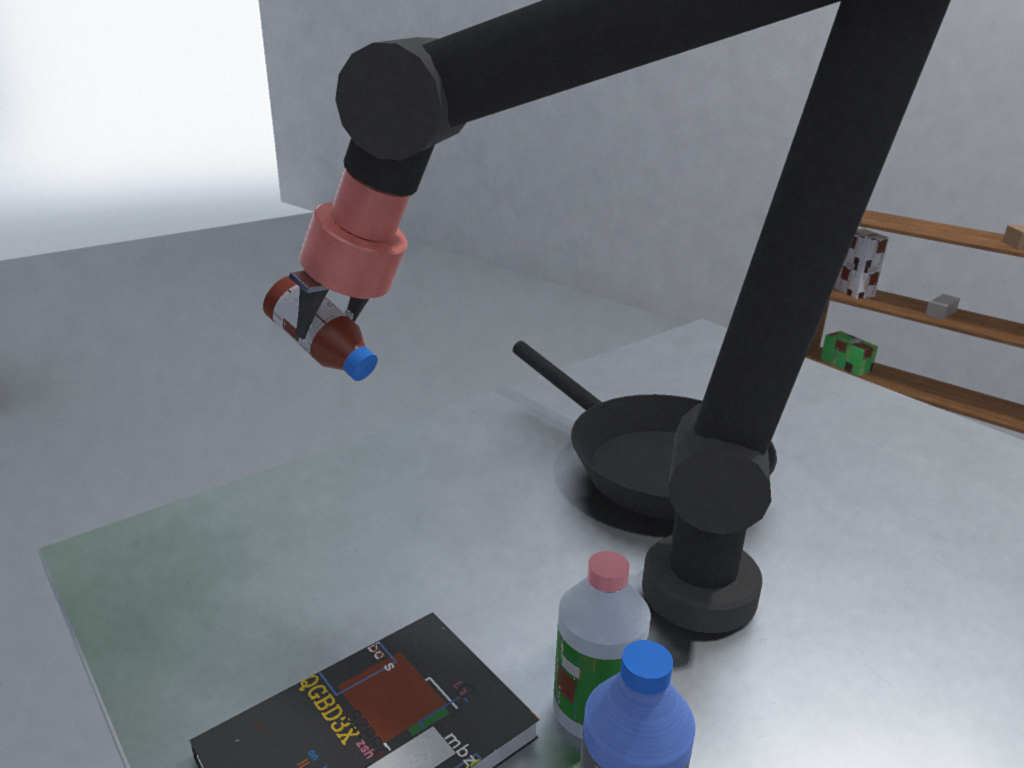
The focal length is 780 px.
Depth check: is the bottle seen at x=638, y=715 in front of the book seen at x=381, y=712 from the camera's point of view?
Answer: yes
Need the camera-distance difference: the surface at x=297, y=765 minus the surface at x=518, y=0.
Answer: -306.2 centimetres
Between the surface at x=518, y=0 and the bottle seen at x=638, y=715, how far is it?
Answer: 372.9 centimetres
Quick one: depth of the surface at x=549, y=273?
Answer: 404.0 centimetres
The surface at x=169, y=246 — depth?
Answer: 448.2 centimetres
